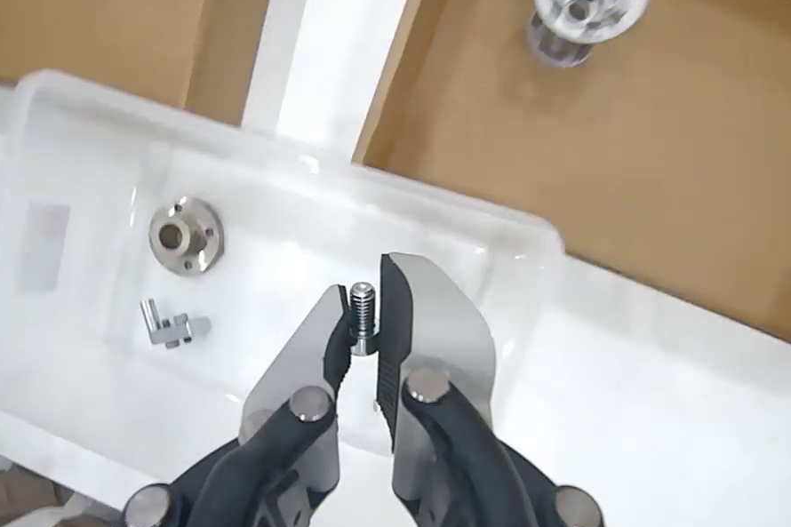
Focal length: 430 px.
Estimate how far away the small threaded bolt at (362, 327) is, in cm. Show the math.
Real size ≈ 2.0 cm
Opposite edges: (362, 282), (362, 355)
Size in pixels = 355 - 282 = 73 px
Distance = focal length · real size / size in pixels = 430 · 2.0 / 73 = 11.8 cm
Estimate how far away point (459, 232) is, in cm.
29.3
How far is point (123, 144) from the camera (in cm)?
28.8
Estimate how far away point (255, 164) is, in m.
0.309
